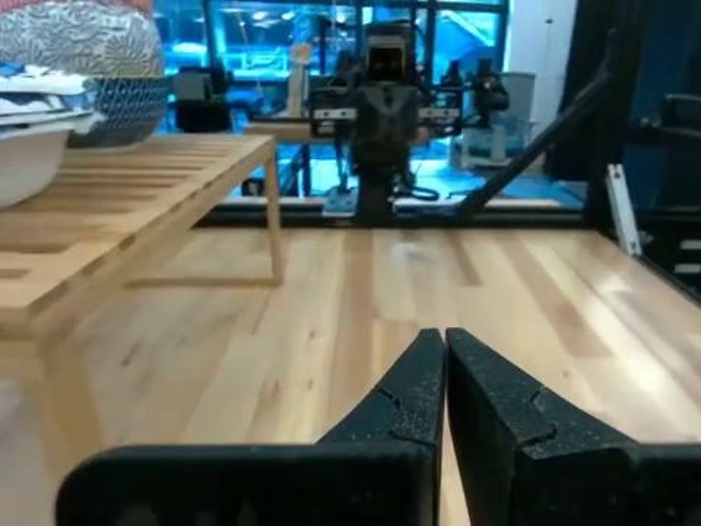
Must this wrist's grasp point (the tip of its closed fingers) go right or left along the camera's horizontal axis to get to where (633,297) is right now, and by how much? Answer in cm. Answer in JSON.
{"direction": "right", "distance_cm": 32.4}

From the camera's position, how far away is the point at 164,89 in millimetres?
432

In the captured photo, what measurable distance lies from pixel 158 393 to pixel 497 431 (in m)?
0.39

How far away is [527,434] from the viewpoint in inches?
2.29

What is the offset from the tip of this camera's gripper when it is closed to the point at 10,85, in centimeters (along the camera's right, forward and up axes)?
(-16.1, 10.2, 9.3)

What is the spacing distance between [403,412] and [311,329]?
429mm

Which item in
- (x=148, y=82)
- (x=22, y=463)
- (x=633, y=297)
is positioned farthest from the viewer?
(x=633, y=297)

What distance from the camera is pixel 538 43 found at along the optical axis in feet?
13.73

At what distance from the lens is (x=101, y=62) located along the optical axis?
371 mm

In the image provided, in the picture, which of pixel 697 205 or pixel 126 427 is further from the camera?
pixel 697 205

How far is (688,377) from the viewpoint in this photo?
39.2 centimetres

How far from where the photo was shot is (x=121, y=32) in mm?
376

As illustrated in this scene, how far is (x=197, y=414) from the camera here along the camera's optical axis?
14.69 inches

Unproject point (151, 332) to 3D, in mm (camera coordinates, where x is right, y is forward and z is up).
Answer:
(-196, 491, -69)

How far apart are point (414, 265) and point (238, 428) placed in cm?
35.8

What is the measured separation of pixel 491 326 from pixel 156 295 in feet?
1.25

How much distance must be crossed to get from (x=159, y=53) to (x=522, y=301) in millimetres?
443

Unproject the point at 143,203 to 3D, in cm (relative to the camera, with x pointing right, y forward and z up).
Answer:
(-11.2, 27.0, 3.2)

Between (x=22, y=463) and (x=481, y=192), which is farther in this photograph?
(x=481, y=192)

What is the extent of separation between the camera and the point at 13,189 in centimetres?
24.5

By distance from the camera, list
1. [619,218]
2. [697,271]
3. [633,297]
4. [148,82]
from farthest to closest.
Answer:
1. [697,271]
2. [619,218]
3. [633,297]
4. [148,82]

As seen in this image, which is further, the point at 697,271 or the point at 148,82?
the point at 697,271

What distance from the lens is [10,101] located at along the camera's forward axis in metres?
0.21

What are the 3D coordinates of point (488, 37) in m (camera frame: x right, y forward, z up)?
(1.287, 4.286, 2.096)

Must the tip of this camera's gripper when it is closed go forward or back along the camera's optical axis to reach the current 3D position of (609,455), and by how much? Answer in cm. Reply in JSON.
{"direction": "back", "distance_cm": 7.1}

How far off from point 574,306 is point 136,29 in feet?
1.66

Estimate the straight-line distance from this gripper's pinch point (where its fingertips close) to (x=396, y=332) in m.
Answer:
0.38
